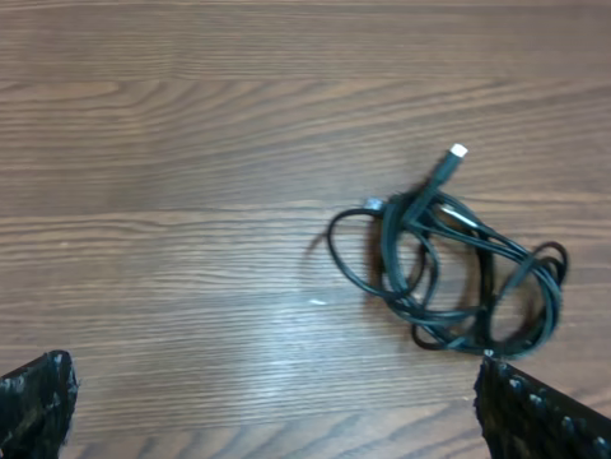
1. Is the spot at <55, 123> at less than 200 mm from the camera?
no
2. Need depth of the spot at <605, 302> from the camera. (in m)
0.355 m
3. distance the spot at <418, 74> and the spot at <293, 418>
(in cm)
32.5 cm
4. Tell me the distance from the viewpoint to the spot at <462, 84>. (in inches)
16.0 in
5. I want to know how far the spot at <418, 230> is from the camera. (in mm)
336 mm
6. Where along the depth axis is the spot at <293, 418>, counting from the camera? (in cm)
28.8 cm
